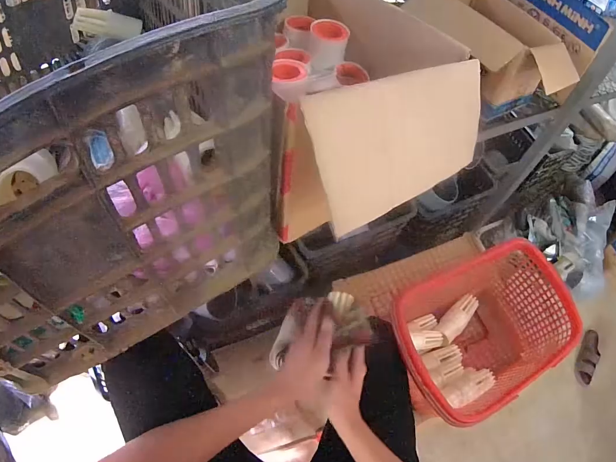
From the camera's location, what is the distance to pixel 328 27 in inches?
17.22

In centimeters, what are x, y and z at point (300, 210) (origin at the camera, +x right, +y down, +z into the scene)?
(-0.8, -2.1, 36.7)

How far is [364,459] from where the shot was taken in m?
0.446

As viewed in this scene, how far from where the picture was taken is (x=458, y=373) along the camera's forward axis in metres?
0.741

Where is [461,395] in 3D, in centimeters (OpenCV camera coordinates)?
(32.2, 36.5, 67.7)

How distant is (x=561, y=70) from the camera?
46.2 cm

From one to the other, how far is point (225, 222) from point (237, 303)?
0.623 meters

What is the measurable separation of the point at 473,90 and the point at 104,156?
35.1cm

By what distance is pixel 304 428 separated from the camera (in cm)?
96.4

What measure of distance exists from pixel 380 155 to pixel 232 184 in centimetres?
12.6

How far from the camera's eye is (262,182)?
28.8cm

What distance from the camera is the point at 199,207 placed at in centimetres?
25.6

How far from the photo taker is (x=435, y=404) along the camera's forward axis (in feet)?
1.941

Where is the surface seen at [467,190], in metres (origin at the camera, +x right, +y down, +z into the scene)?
(0.504, -0.121, 1.069)

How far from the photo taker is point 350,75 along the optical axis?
18.09 inches
